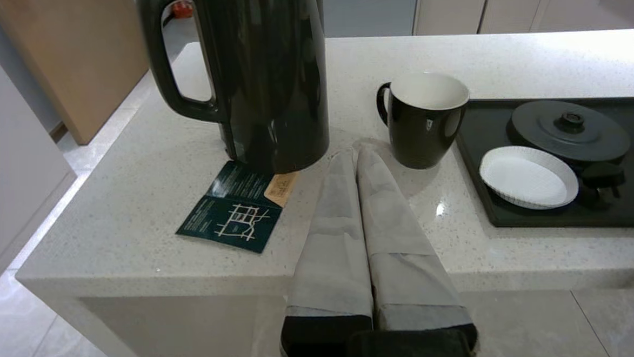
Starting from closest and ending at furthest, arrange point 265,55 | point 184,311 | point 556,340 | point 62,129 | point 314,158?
point 265,55 → point 184,311 → point 314,158 → point 556,340 → point 62,129

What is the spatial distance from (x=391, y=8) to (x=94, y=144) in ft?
5.804

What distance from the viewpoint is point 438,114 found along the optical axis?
36.9 centimetres

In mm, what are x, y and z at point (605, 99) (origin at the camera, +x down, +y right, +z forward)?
(-124, 451, 536)

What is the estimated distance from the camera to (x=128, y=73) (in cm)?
239.4

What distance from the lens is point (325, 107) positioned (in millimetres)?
437

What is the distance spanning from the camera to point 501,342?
104.7cm

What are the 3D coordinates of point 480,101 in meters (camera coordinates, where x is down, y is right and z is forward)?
(-0.120, 0.256, 0.542)

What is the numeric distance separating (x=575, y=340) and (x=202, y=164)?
3.936 feet

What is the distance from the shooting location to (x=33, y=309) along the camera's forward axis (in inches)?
48.26

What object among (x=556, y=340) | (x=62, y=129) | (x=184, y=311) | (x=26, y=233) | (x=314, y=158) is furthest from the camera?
(x=62, y=129)

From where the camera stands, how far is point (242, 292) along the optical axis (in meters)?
0.356

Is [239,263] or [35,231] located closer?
[239,263]

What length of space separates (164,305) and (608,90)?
76.1 cm

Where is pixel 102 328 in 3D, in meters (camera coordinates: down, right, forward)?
(0.178, -0.254, 0.416)

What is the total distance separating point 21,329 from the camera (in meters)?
1.175

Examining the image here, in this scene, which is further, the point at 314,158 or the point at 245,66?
the point at 314,158

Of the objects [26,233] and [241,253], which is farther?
[26,233]

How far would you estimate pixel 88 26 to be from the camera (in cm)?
197.9

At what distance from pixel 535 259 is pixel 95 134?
2.250 meters

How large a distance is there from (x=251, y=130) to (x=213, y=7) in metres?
0.131

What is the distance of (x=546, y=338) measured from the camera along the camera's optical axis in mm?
1038

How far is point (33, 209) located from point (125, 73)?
118.2cm
